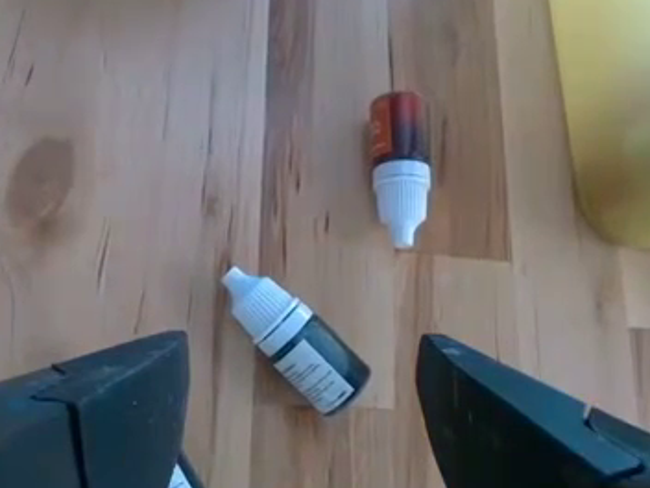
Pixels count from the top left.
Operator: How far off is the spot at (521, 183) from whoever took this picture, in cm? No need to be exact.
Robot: Somewhere near 22 cm.
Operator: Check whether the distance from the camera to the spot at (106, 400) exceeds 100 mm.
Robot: Nope.
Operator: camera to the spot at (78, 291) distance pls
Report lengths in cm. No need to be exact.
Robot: The camera is 16 cm from the spot at (78, 291).
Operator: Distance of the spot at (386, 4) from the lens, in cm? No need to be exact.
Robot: Close to 22 cm.
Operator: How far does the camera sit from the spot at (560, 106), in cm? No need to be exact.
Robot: Approximately 24 cm.
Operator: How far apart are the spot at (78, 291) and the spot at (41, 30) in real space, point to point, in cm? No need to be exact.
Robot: Looks like 8 cm.
